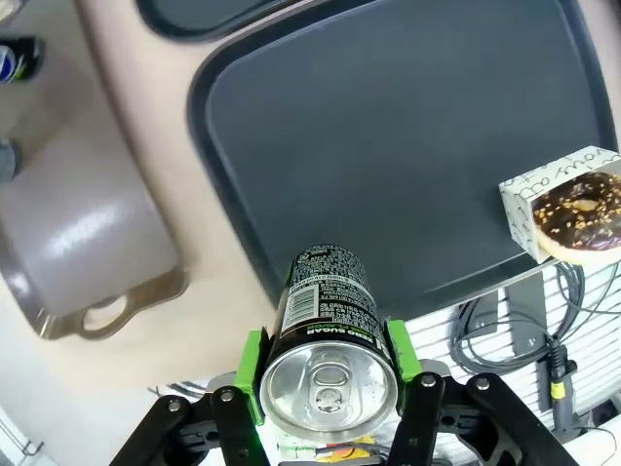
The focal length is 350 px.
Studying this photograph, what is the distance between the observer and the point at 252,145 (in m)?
0.269

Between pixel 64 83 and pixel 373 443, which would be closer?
pixel 64 83

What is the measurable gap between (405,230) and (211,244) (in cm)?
16.6

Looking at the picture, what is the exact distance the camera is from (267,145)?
10.55 inches

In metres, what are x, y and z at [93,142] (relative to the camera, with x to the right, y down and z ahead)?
(-0.202, -0.085, 0.279)

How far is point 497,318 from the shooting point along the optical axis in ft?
1.485

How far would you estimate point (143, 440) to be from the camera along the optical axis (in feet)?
0.271

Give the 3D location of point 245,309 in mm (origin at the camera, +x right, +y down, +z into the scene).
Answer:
(-61, 72, 323)

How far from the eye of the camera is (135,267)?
319 millimetres

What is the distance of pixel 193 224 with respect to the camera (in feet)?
0.978

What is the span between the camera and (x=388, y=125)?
0.253m

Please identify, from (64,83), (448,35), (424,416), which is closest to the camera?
(424,416)

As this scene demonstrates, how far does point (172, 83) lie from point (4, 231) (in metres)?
0.310

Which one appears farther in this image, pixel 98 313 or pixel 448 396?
pixel 98 313

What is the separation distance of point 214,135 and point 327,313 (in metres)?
0.194

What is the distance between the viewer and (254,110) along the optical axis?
0.850ft

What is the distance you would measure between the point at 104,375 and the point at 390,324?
0.428m

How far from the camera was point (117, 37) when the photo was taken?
0.245 m

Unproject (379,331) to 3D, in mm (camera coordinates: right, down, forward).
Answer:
(26, 38, 130)

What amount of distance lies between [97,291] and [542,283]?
57.4 cm

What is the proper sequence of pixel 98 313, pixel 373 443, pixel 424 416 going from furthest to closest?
pixel 373 443, pixel 98 313, pixel 424 416

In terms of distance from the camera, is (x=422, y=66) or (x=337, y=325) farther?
(x=422, y=66)

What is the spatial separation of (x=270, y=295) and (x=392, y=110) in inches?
7.26
